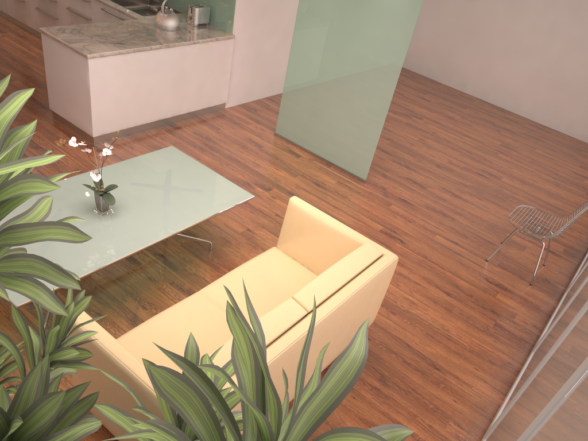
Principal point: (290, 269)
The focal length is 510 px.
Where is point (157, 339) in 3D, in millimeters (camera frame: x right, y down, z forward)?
(-733, 383, 2800)

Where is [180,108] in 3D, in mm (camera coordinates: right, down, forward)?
(-1255, -1840, 5773)

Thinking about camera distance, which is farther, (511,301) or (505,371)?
(511,301)

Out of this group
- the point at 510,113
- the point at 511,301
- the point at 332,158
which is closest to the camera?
the point at 511,301

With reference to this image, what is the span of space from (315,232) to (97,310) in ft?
5.16

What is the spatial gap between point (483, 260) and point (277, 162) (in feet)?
7.83

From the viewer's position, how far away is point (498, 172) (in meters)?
6.50

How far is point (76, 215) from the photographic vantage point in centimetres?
329

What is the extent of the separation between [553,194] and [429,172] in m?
1.63

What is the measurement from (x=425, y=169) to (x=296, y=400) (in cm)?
570

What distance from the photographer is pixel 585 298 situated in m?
2.69

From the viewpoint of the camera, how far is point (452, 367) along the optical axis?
3.67 m

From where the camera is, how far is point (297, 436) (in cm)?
96

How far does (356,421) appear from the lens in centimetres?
315

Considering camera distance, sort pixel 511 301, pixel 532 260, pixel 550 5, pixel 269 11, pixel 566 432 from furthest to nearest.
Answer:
pixel 550 5, pixel 269 11, pixel 532 260, pixel 511 301, pixel 566 432

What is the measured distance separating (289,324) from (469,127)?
6197 mm

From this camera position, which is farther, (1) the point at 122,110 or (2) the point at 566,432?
(1) the point at 122,110

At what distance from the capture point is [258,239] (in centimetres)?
442

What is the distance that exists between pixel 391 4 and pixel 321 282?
3.18 metres

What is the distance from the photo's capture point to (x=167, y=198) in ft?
11.9

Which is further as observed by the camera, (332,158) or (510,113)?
(510,113)

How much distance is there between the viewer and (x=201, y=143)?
5.57 meters

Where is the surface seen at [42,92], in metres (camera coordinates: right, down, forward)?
(-2.84, -2.04, 5.81)
